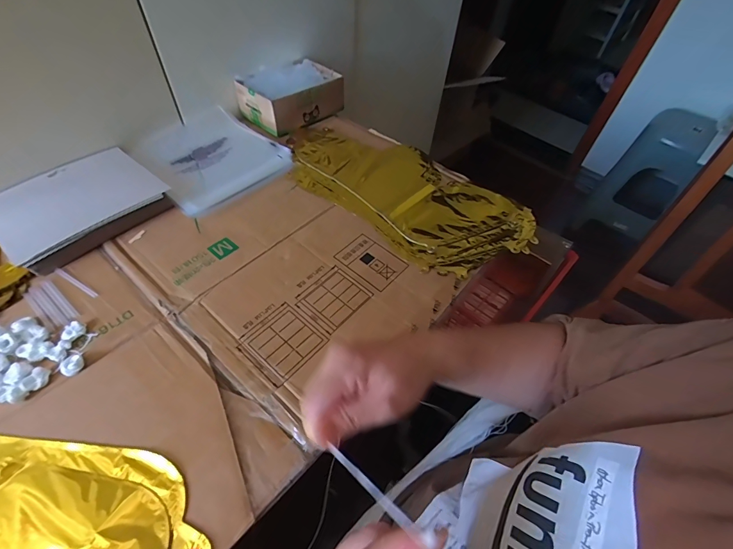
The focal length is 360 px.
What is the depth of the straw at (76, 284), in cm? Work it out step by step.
Endpoints: (56, 269), (97, 297)
True span ≈ 6.4 cm
Apparent span = √((97 − 56)² + (297 − 269)²) = 50 px
Depth = focal length × true span ÷ apparent span = 360 × 6.4 ÷ 50 = 46.1 cm
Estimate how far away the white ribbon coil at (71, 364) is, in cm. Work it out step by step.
Endpoints: (60, 372), (83, 356)
True span ≈ 3.0 cm
Apparent span = √((83 − 60)² + (372 − 356)²) = 28 px
Depth = focal length × true span ÷ apparent span = 360 × 3.0 ÷ 28 = 38.6 cm
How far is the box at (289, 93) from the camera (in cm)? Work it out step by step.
Endpoints: (241, 113), (344, 80)
True span ≈ 22.1 cm
Apparent span = √((344 − 241)² + (113 − 80)²) = 108 px
Depth = focal length × true span ÷ apparent span = 360 × 22.1 ÷ 108 = 73.7 cm
